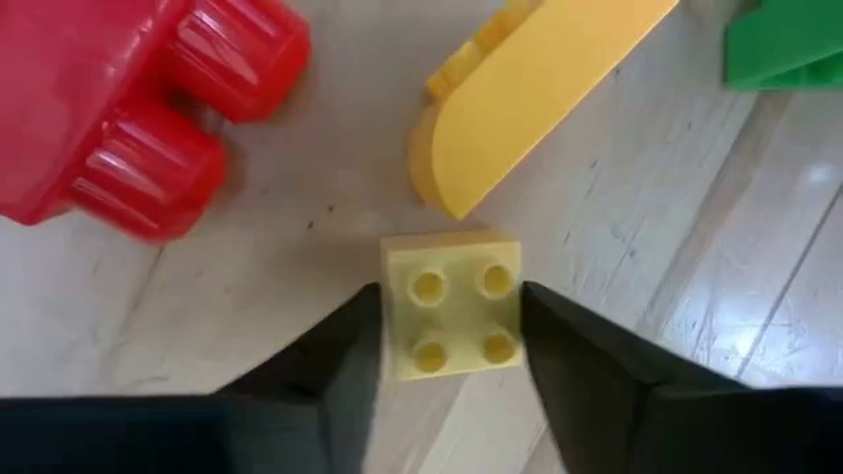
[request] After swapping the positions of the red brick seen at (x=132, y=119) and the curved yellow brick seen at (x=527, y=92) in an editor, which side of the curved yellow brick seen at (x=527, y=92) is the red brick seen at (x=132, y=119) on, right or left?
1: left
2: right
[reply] 2
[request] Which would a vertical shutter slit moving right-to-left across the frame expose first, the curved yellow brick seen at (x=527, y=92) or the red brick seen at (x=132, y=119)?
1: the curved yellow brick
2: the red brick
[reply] 1
